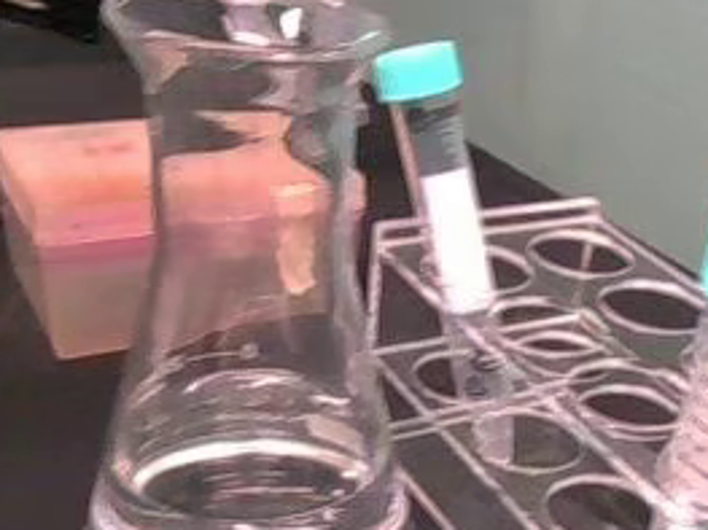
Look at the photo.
point (227, 52) vs point (265, 472) farther	point (265, 472)
camera-to-point (278, 407) distance	7.6 inches
Distance (point (294, 334), point (284, 399))	0.5 inches
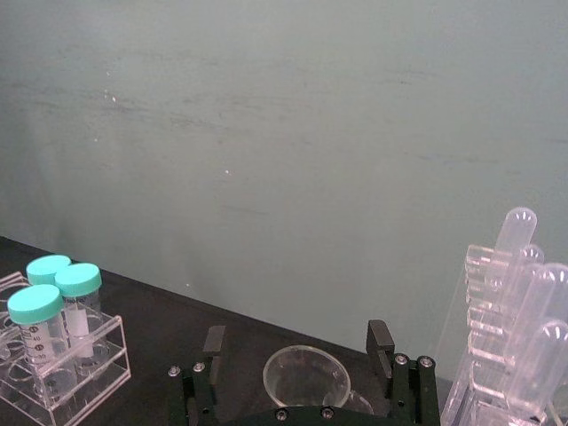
point (18, 303) vs point (287, 42) farther	point (287, 42)
camera-to-point (463, 202) distance	24.6 inches
Distance (point (287, 42), point (328, 349))	21.1 inches
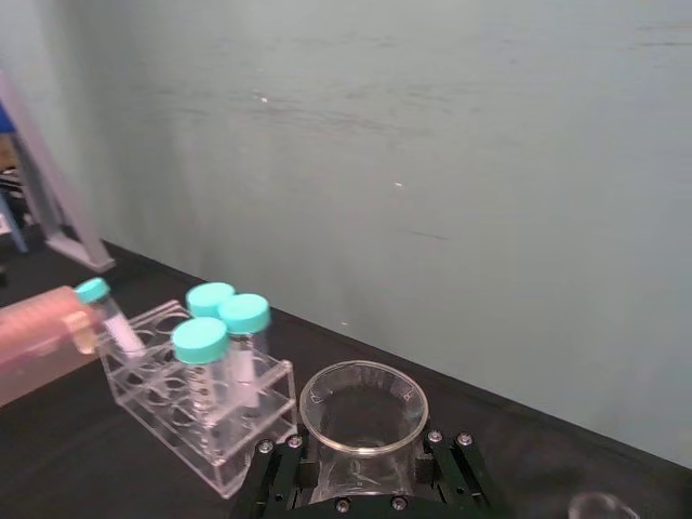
point (654, 482) vs point (544, 338) farther	point (544, 338)
camera-to-point (348, 143) distance	31.5 inches
Distance (point (654, 482), point (544, 338))	17.5 inches
